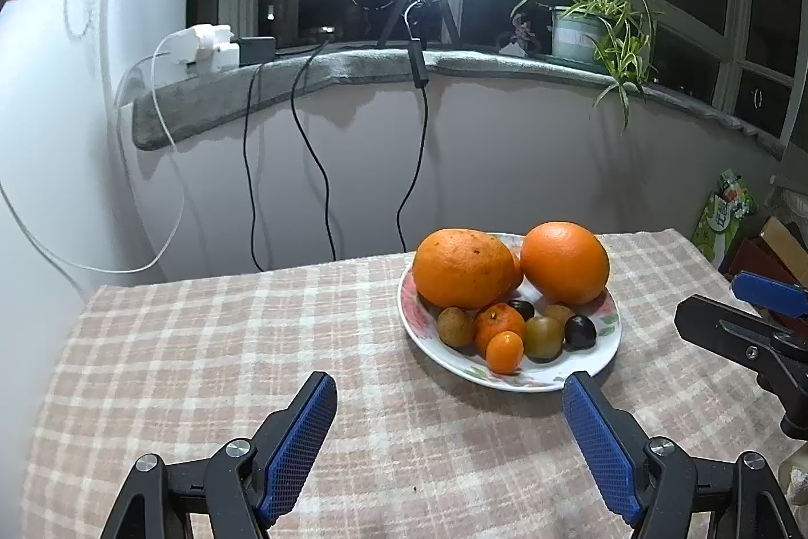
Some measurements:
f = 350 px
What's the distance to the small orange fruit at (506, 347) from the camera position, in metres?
The camera is 0.213 metres from the small orange fruit at (506, 347).
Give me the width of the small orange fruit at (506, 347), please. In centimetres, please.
2.4 centimetres, roughly.
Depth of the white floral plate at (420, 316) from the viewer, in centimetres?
Maybe 25.5 centimetres.
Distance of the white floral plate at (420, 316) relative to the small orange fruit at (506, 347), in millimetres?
About 72 millimetres.
